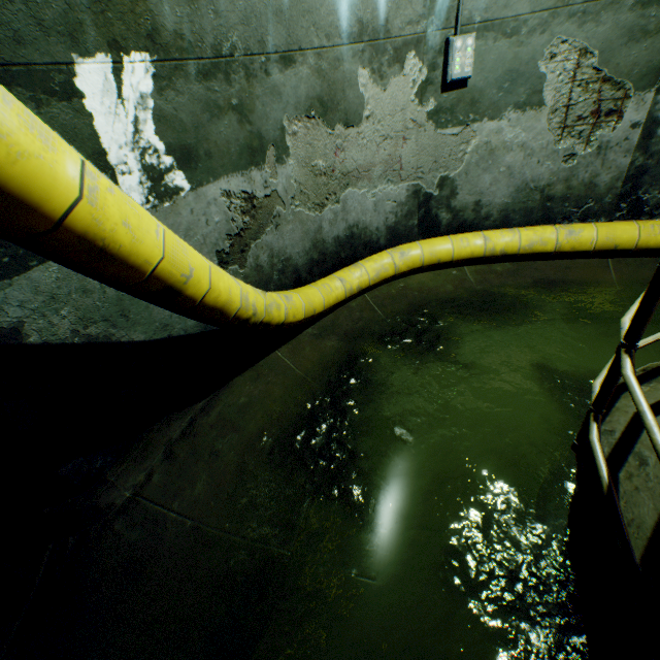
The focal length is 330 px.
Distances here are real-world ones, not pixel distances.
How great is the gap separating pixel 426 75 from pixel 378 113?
0.67m

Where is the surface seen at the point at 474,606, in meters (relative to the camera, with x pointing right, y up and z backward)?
(0.96, -1.83, -2.19)

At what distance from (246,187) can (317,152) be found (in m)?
1.02

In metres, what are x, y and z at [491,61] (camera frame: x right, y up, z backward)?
(1.89, 3.14, -3.86)

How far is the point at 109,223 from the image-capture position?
4.20 ft

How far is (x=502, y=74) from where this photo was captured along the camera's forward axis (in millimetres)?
3959

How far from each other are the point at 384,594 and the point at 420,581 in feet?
0.89

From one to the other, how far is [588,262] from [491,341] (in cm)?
208

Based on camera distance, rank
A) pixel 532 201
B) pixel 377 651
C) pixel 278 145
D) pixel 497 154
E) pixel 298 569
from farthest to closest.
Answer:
pixel 532 201
pixel 497 154
pixel 278 145
pixel 298 569
pixel 377 651

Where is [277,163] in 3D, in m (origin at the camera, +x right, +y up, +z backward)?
(-0.58, 1.84, -3.65)

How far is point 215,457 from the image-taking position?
306 cm

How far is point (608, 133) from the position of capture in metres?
4.18

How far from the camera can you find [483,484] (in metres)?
2.81

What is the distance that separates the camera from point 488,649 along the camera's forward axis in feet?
6.62

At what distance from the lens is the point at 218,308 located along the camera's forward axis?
7.54 feet

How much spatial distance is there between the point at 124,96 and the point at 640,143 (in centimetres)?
574

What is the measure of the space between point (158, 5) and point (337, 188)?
2400mm

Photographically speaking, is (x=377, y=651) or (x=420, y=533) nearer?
(x=377, y=651)

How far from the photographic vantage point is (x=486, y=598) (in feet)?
7.25

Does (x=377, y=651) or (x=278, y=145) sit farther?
(x=278, y=145)

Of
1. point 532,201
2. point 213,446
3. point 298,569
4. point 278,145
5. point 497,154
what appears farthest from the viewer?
point 532,201

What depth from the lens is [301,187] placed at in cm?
397
